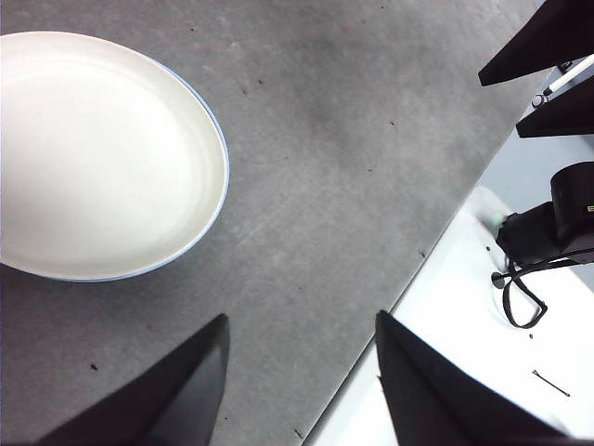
The white plate located at (97,153) is how far from the camera?
=> 0.322 m
farther from camera: the spot at pixel (40,346) than the spot at pixel (135,53)?
=> no
Let me know the depth of the spot at pixel (268,363).
=> 0.339 m
The white plate located at (97,153) from the spot at pixel (165,291), distance?
=> 0.117 m
Say whether the spot at pixel (205,306) is located less than 0.25 m from the camera that shot this.
=> no
Give the depth of the spot at pixel (36,141) relative to the camera.
=> 0.303 m
From this vantage point, how far off is the spot at pixel (14,66)?
=> 0.297 m
does the spot at pixel (165,291) sit further than 0.2 m away from the lens
=> yes
